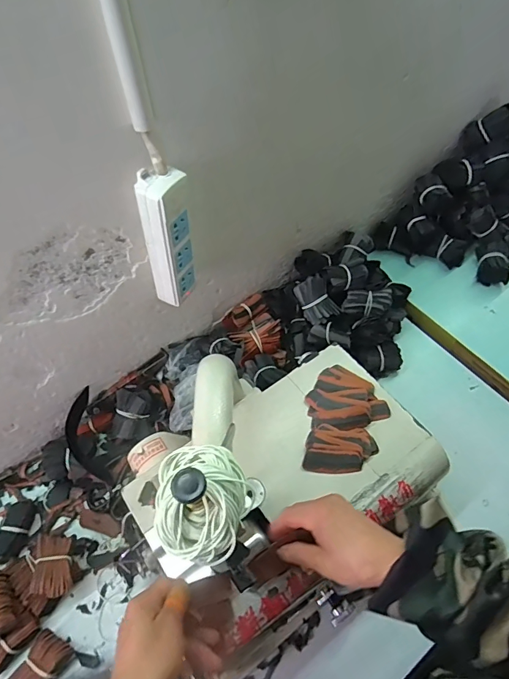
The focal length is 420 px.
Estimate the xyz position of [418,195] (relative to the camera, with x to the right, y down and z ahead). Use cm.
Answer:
(30.4, -26.5, 77.9)

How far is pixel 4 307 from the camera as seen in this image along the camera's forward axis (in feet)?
1.497

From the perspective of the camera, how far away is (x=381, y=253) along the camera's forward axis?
83.8 centimetres

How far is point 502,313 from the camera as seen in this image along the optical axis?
771mm

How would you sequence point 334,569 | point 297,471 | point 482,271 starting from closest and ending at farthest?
point 334,569 < point 297,471 < point 482,271

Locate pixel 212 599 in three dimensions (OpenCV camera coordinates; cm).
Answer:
(-4.1, 25.7, 41.1)

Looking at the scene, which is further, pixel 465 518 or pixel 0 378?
pixel 465 518

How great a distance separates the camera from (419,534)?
1.094 ft

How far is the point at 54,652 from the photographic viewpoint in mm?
500

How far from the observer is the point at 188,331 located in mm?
693

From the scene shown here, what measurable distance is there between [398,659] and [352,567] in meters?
0.244

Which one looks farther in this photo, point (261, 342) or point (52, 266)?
point (261, 342)

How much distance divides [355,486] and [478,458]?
0.899 feet

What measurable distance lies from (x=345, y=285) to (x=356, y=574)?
455 mm

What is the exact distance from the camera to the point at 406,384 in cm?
71.5

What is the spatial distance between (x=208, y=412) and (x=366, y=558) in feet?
0.632

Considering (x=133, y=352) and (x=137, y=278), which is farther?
(x=133, y=352)

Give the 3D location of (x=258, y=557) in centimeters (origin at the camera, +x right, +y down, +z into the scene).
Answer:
(0.4, 22.3, 42.4)

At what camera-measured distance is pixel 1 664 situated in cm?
49.9

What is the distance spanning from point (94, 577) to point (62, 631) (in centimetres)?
6.6

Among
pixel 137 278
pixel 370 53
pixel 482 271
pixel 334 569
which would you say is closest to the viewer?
pixel 334 569

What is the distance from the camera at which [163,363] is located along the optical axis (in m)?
0.674

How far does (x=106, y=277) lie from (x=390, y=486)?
1.369 feet
